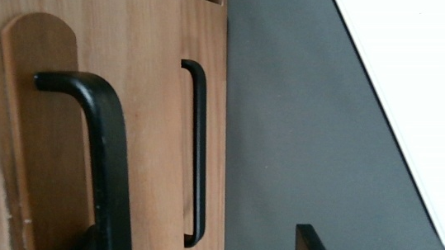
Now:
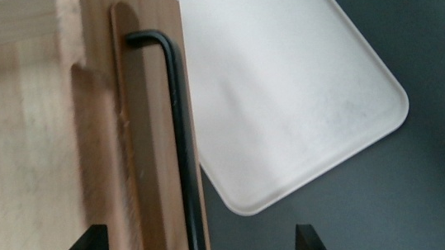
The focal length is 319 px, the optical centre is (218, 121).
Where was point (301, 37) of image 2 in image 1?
out of view
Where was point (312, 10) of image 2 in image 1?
out of view
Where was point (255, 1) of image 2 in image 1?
out of view
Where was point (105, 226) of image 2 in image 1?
on the gripper
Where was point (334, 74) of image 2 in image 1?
out of view
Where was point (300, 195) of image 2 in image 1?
out of view
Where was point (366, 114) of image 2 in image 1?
out of view
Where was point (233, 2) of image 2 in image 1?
out of view
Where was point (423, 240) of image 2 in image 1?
out of view
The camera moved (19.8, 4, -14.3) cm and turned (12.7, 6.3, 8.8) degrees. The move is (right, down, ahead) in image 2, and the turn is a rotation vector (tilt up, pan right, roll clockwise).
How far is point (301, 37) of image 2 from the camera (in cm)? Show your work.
In image 1: out of view, so can't triangulate
Depth by eye ≈ 42.0 cm
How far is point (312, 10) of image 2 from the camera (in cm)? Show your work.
In image 1: out of view, so can't triangulate
Depth by eye ≈ 41.4 cm
